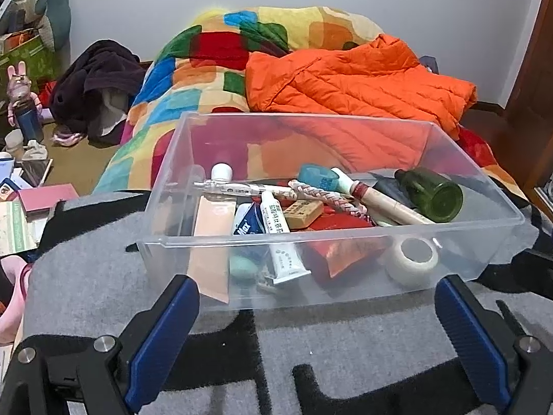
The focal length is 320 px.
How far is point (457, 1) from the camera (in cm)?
160.0
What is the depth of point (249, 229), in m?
0.222
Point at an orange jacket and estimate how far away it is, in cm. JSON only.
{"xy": [358, 81], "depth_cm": 60.3}
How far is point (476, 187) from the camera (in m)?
0.251
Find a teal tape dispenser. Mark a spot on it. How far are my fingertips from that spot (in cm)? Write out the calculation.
Where the fingertips would meet: at (317, 274), depth ~ 13.1 cm
Teal tape dispenser: at (317, 173), depth ~ 28.9 cm
Ahead = object depth - fingertip depth = 28.9 - 13.1 = 15.8 cm
Right of the fingertips ~ 0.0 cm
Down from the fingertips ~ -5.1 cm
Straight-line distance = sqrt(ahead**2 + right**2 + down**2) = sqrt(15.8**2 + 0.0**2 + (-5.1)**2) = 16.6 cm
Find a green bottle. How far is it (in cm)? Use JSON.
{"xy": [436, 193], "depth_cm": 25.7}
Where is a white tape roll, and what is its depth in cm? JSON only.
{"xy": [412, 260], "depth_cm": 19.6}
